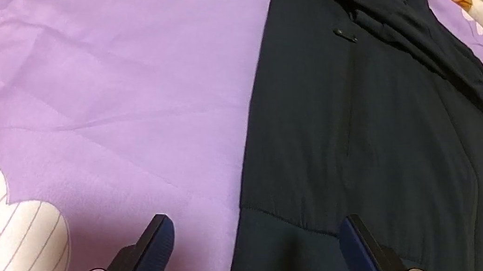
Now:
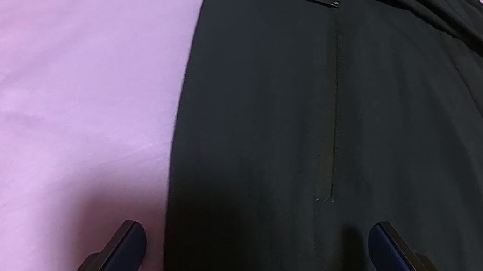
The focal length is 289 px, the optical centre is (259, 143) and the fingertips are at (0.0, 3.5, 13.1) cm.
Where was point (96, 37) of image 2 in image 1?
[194, 27]
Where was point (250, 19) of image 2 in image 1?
[298, 40]
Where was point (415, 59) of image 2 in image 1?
[409, 88]
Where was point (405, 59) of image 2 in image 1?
[401, 86]
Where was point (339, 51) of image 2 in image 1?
[355, 72]
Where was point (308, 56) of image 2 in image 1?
[335, 72]
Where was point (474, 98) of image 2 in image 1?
[454, 124]
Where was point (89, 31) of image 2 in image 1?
[188, 21]
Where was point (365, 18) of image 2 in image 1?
[374, 53]
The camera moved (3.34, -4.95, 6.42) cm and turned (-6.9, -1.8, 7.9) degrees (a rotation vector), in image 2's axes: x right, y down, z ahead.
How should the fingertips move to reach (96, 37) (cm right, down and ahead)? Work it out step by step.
In image 1: (194, 27)
Lens distortion: too large to triangulate
Estimated depth ≈ 13.8 cm
Right of the camera ≈ -9.3 cm
Down from the camera ≈ -6.1 cm
From the fingertips = (right, down, depth) - fingertips = (-9.3, -6.1, 13.8) - (0.0, 3.5, 13.1) = (-9.3, -9.6, 0.7) cm
If I closed now, would that point be between the fingertips? no
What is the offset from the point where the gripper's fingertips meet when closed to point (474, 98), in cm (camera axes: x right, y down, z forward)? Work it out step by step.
In image 1: (454, 124)
Lens distortion: significant, but it mostly cancels in the depth
With the camera's turn undone = (454, 124) rotated by (6.9, 1.8, -7.9) degrees = (465, 59)
Shift in y = 59 - 98 = -39 px
Pixels from centre = 59 - 143 = -84 px
Depth = (focal length × move down - pixels from centre × move ahead) / shift = (289 × (-4.95) - (-84) × 6.42) / (-39) = (-1430.55 - (-539.28)) / (-39) = -891.27 / (-39) = 22.9 cm
Right of the camera ≈ 21.7 cm
Down from the camera ≈ -4.5 cm
From the fingertips = (right, down, depth) - fingertips = (21.7, -4.5, 22.9) - (0.0, 3.5, 13.1) = (21.7, -8.0, 9.8) cm
If I closed now, would that point be between the fingertips? no
